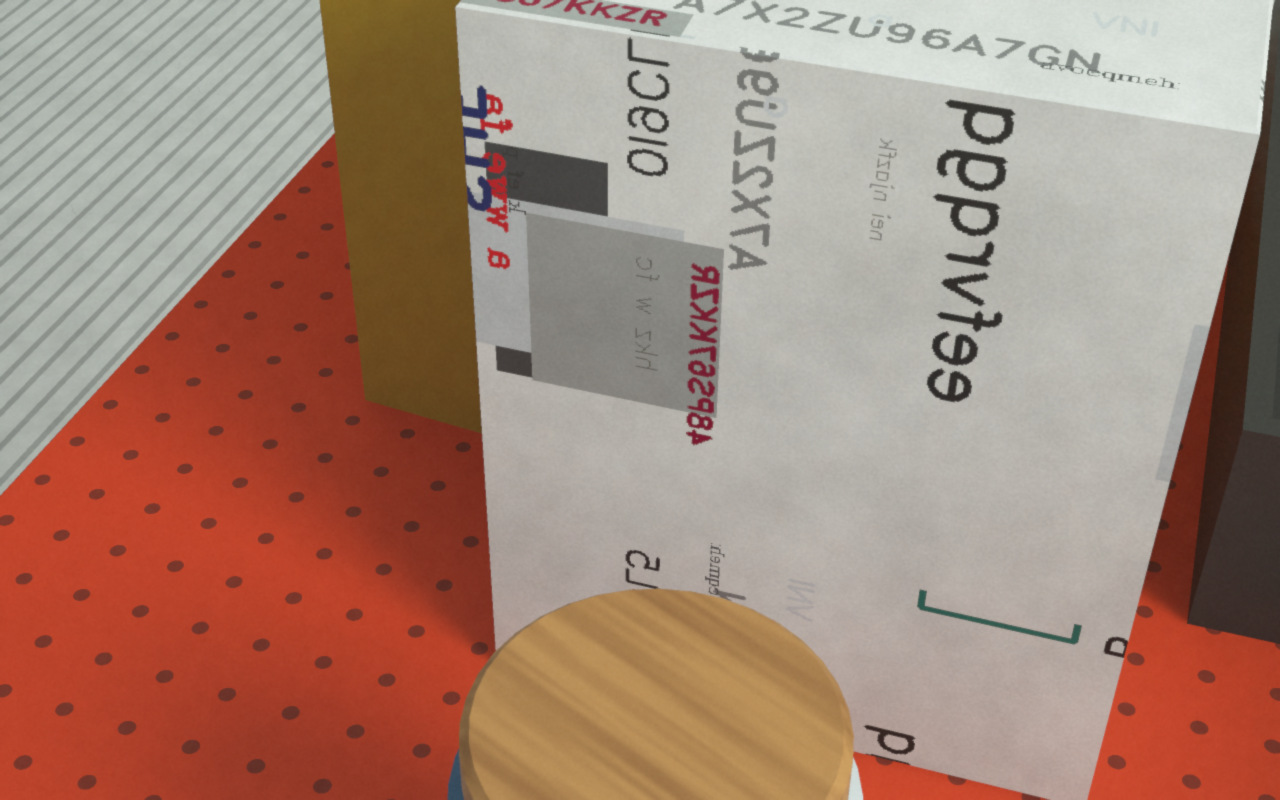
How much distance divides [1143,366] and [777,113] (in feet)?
0.315

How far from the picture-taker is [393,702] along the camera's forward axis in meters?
0.509

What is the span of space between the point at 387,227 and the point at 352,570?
0.106 m

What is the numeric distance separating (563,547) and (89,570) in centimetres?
16.1

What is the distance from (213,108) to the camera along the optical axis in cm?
250.3

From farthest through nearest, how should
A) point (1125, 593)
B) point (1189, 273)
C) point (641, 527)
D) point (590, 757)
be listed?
point (641, 527) > point (1125, 593) > point (1189, 273) > point (590, 757)

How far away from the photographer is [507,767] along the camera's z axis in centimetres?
33.2

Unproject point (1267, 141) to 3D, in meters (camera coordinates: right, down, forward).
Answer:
(0.210, -0.086, 0.608)

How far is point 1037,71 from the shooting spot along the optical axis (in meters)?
0.367

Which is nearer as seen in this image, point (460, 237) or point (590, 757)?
point (590, 757)

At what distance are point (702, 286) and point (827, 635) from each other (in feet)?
0.359

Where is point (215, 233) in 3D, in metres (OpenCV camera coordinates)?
(-0.530, -0.208, 2.269)

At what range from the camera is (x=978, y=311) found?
39.5 centimetres

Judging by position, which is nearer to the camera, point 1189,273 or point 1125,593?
point 1189,273

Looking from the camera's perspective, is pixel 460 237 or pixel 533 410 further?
pixel 460 237

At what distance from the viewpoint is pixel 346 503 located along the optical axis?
1.876ft

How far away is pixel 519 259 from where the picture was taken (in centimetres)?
42.5

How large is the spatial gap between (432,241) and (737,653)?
23.9cm

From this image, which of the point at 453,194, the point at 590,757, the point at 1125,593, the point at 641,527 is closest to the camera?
the point at 590,757

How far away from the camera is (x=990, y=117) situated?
14.39 inches

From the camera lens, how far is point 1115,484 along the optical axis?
412 mm

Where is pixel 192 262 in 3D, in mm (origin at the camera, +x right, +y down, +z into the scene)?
(-547, -168, 2221)

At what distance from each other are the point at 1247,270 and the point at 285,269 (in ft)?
1.104
